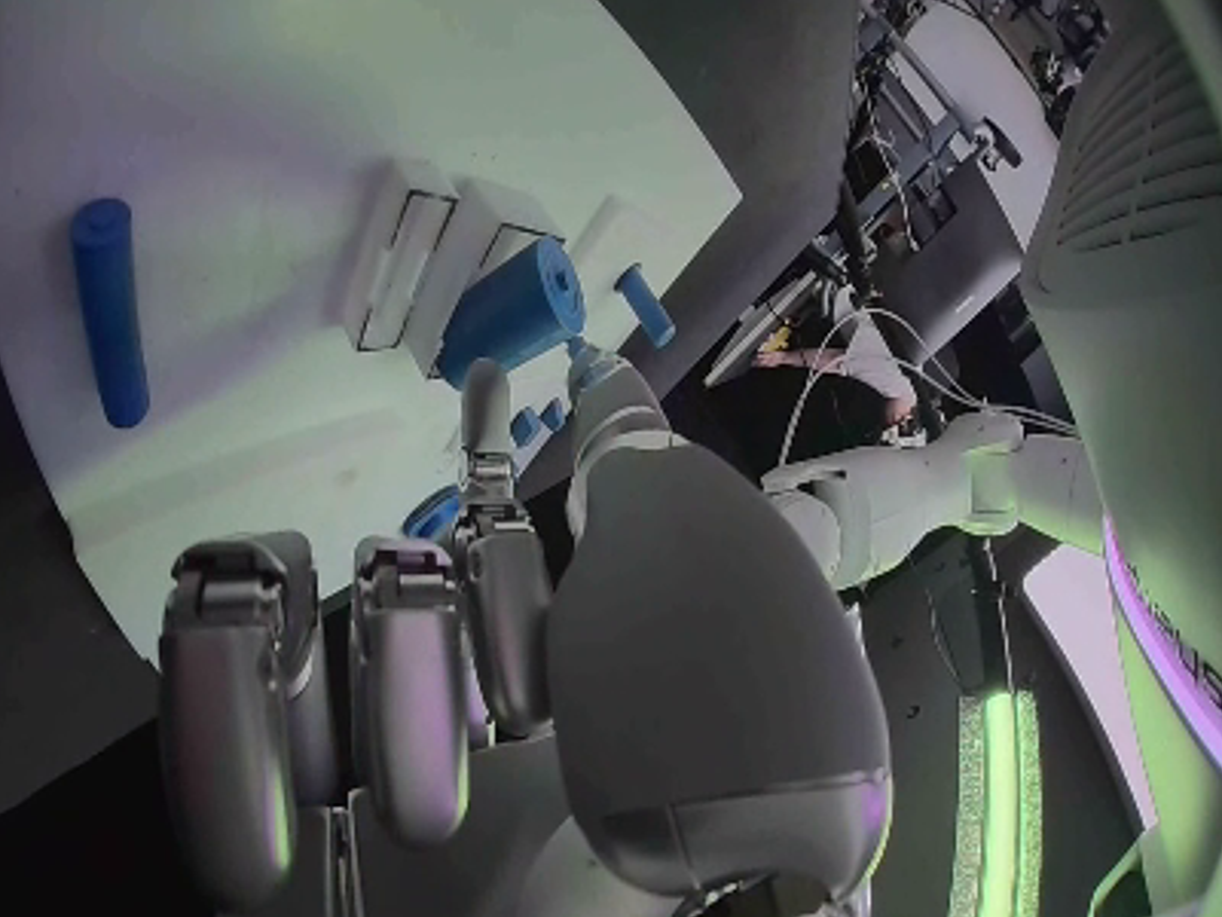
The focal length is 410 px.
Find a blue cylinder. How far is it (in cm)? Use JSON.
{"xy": [523, 307], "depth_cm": 13.9}
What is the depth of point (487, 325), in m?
0.15
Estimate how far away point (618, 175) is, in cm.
17.1
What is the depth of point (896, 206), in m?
0.92
